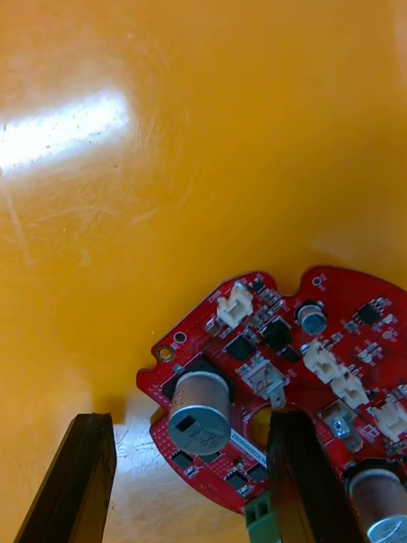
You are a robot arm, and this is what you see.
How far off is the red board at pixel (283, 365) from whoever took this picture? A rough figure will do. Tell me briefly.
About 100 millimeters.
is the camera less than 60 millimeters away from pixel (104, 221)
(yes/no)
No.
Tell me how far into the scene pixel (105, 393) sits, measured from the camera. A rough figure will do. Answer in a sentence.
It's 109 millimeters away.
